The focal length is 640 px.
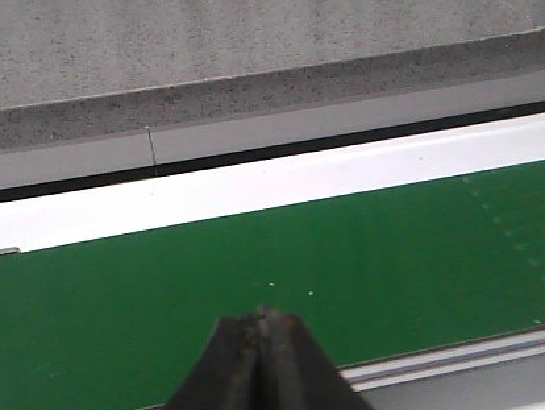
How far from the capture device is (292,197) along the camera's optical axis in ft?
1.93

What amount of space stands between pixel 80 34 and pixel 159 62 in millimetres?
119

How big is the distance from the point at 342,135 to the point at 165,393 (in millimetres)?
382

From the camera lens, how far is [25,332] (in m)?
0.38

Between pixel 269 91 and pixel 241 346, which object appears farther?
pixel 269 91

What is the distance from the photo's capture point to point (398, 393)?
1.366 feet

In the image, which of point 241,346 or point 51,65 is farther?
point 51,65

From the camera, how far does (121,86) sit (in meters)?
0.57

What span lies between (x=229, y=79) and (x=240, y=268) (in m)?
0.22

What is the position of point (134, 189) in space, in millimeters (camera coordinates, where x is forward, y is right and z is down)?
(611, -131, -15)

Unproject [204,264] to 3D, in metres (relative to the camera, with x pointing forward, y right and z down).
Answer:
(0.423, -0.045, 0.039)

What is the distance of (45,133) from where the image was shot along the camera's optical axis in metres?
0.57

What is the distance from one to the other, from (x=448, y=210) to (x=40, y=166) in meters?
0.37

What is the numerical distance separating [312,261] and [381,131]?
0.936 ft

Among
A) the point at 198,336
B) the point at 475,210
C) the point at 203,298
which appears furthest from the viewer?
the point at 475,210

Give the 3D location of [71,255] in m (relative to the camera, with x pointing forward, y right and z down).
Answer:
(0.436, -0.137, 0.034)

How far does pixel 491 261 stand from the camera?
41.0 cm

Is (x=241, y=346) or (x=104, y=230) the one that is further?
(x=104, y=230)

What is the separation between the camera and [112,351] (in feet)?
1.21

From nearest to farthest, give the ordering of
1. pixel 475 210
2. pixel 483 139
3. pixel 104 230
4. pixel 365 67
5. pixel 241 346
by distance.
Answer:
pixel 241 346 → pixel 475 210 → pixel 104 230 → pixel 365 67 → pixel 483 139

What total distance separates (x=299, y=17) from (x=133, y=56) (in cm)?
17.7

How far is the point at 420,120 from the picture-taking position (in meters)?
0.67

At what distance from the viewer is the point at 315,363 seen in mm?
97
